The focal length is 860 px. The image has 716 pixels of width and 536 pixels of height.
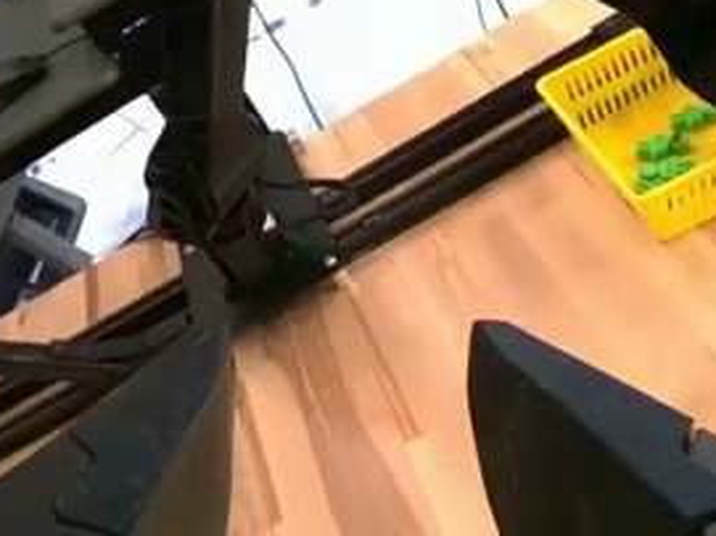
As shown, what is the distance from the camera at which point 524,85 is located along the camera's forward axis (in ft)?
2.265

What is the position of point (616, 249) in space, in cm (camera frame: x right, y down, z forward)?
(16.4, -1.3, 56.5)

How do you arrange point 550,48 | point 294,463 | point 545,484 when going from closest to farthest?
point 545,484
point 294,463
point 550,48

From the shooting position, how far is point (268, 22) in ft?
9.647

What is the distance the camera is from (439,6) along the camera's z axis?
8.242 feet

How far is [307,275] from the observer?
0.654 metres

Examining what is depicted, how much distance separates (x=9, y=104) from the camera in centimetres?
101.5

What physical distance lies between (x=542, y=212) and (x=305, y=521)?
0.872 ft

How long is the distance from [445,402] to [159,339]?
247mm

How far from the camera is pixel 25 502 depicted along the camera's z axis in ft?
0.199

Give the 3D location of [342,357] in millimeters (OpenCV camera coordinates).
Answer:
(-13, 61, 602)

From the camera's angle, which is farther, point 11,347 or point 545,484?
point 11,347

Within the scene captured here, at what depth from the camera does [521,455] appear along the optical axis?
0.298 feet

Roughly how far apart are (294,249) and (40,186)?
1.045m

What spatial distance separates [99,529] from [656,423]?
0.049 meters

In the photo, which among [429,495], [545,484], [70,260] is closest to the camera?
[545,484]

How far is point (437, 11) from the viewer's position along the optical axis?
2.495 metres

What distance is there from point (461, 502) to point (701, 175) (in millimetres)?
238

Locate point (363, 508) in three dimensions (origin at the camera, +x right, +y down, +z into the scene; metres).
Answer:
(0.002, 0.141, 0.517)

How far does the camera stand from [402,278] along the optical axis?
2.064 ft

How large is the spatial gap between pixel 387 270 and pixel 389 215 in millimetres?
47

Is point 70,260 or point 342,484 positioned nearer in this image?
point 342,484
